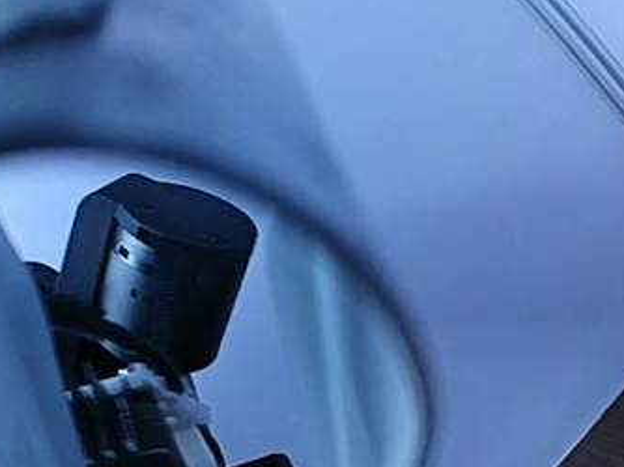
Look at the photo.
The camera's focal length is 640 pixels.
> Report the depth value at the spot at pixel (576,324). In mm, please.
654
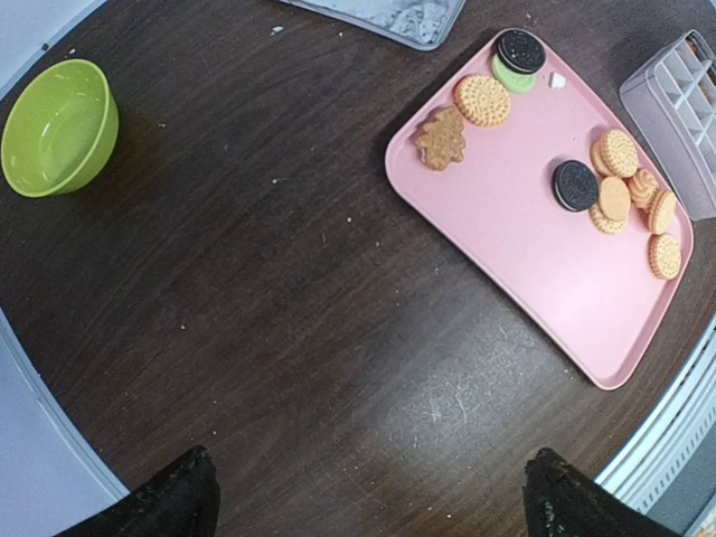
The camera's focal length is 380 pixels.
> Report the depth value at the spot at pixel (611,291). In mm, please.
302
